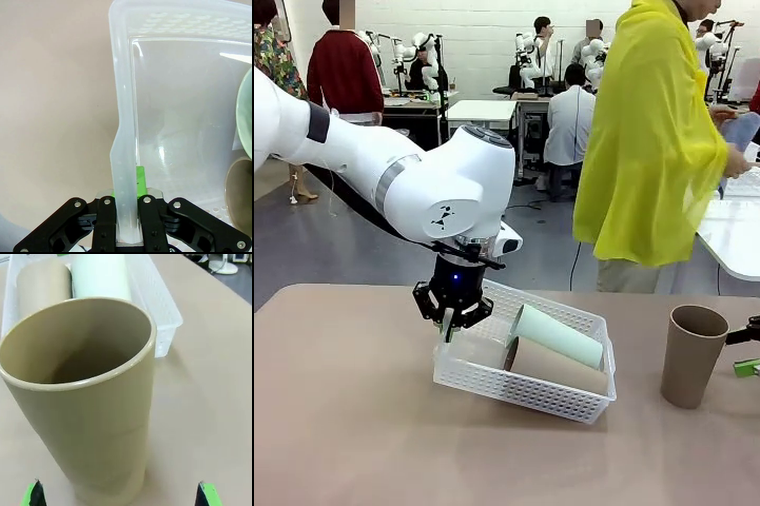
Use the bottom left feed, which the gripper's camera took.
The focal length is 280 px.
- the cup at (81, 402) width across (centimetres): 7
